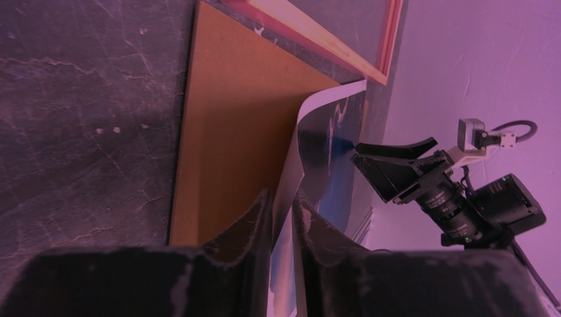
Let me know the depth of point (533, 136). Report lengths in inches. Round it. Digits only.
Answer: 25
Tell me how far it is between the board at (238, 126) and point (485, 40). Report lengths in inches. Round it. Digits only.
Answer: 28
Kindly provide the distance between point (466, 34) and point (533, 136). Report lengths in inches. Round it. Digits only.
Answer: 11
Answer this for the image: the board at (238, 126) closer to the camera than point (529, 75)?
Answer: yes
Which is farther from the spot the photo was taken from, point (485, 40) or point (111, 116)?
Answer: point (485, 40)
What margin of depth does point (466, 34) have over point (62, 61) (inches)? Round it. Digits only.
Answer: 22
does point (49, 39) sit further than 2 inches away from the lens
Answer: yes
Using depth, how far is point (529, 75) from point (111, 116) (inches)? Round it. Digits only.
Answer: 32
